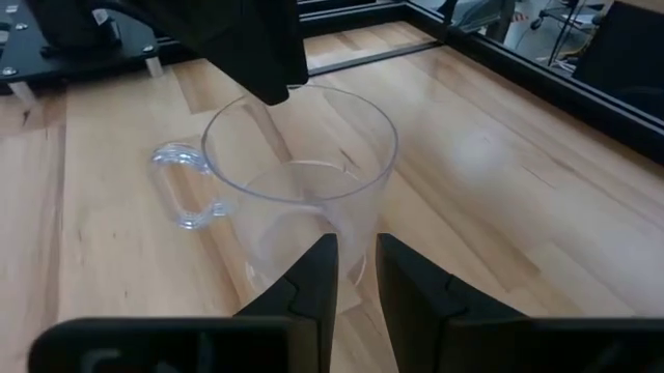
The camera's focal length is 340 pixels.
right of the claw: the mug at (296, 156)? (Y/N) N
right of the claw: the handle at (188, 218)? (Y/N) N
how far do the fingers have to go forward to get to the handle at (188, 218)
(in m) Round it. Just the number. 0.09
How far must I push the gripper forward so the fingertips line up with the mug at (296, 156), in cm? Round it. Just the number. 14
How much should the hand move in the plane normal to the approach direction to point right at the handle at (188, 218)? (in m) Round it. left 0.10; down 0.03
